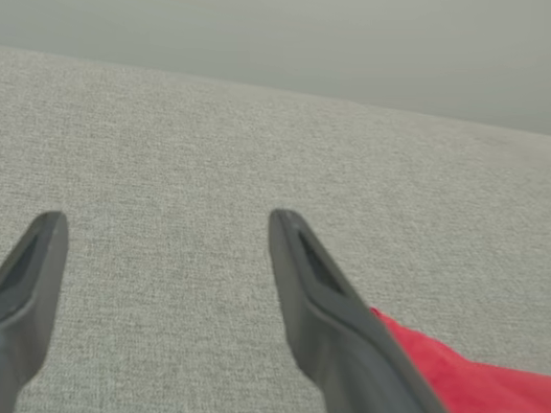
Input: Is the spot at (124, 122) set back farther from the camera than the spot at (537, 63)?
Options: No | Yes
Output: No
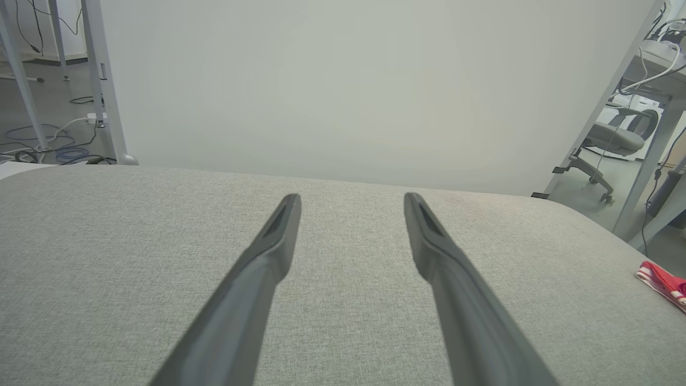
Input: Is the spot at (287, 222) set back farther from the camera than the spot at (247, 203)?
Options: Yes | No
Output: No
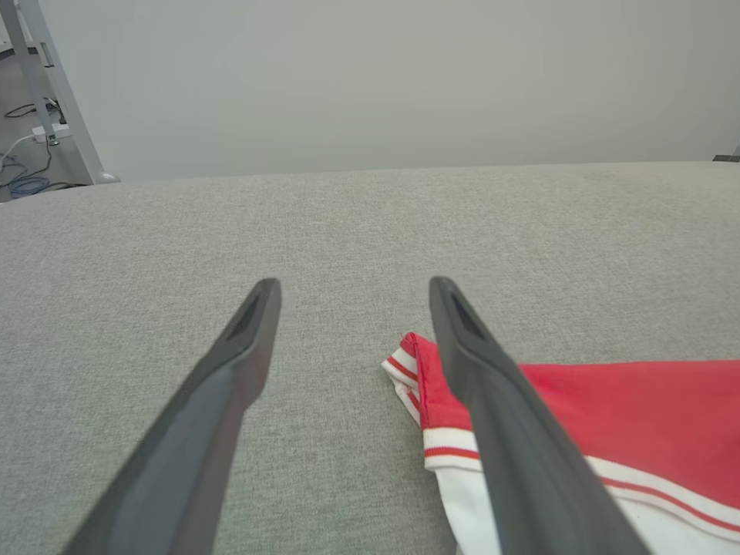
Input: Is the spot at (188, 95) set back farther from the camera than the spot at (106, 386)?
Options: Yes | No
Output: Yes
